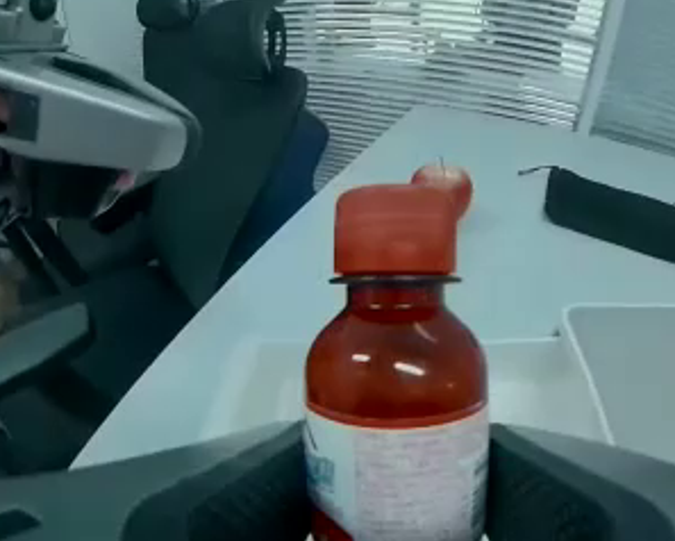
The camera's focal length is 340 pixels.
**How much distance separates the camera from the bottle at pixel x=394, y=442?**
2.5 in, roughly.

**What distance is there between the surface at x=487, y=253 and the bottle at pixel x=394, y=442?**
About 13.6 in apart.

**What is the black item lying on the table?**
It looks like a soft black pouch with a drawstring.

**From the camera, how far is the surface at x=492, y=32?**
Looks like 25.2 in.

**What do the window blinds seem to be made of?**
They look like thin slats of metal or plastic.

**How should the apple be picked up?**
Grip it gently around its sides so it doesn't bruise or roll away.

